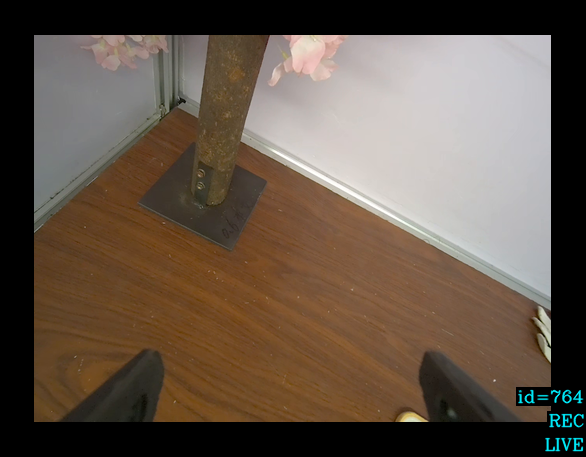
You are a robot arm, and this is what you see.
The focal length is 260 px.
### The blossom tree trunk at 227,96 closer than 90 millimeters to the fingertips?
no

